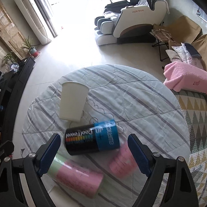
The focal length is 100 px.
Input: Report the depth value at the round table located at column 143, row 103.
(A) 19.8 inches
(B) 9.5 inches
Output: (B)
Input: How far are the round table located at column 143, row 103 and the white paper cup located at column 72, row 101 from each other?
(A) 4.1 inches
(B) 12.7 inches
(C) 7.2 inches
(D) 22.4 inches
Output: (C)
Input: Width across the white paper cup located at column 72, row 101, please.
(A) 2.4 inches
(B) 4.7 inches
Output: (A)
Input: Please estimate the real-world length of the white paper cup located at column 72, row 101, taking its longest visible dimension.
(A) 1.2 inches
(B) 3.6 inches
(C) 0.7 inches
(D) 2.1 inches
Output: (B)
Input: Tell me the distance from the camera to the green cap located at column 75, row 173.
(A) 4.3 inches
(B) 2.9 inches
(C) 6.3 inches
Output: (C)
